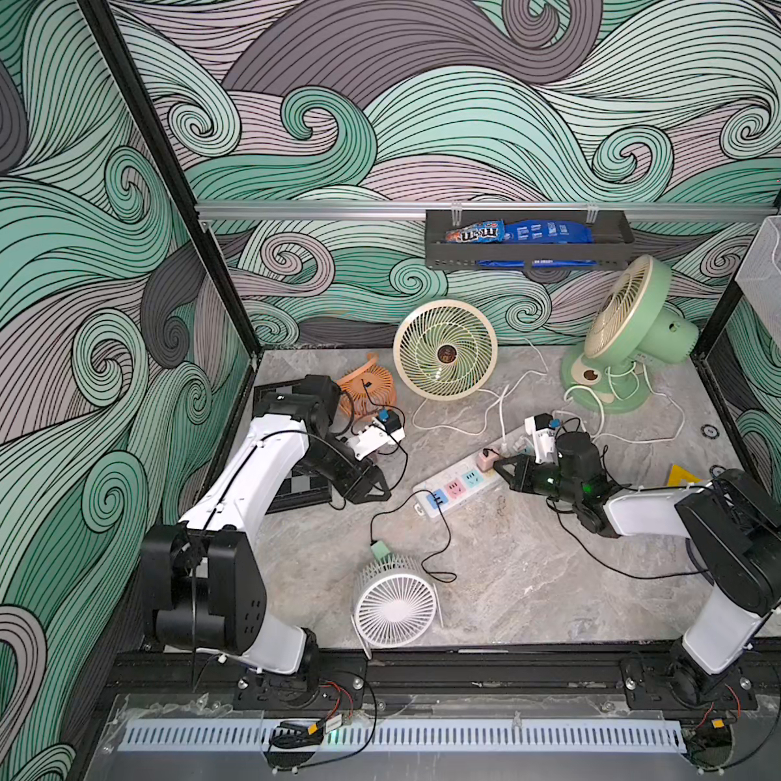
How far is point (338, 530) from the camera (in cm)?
91.2
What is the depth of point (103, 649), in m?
0.75
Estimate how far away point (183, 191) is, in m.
0.93
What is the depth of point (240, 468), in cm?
51.2
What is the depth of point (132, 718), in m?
0.72
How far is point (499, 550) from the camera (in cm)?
89.4
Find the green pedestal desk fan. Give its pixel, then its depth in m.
(636, 324), 0.871 m
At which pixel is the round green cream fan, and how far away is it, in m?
(444, 349), 1.032 m
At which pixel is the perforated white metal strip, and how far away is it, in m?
(667, 735), 0.710 m
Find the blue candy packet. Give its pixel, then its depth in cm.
(517, 232), 94.3 cm
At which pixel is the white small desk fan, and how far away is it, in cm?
(396, 606), 73.4 cm
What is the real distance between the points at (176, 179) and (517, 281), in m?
0.73
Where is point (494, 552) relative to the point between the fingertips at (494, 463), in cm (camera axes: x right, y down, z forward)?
-0.1, 16.2, -3.1
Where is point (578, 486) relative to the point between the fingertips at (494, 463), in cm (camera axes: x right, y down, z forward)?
11.7, 0.6, -18.1
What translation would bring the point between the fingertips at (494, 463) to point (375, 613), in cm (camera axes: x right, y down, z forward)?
-19.8, 20.0, -19.0
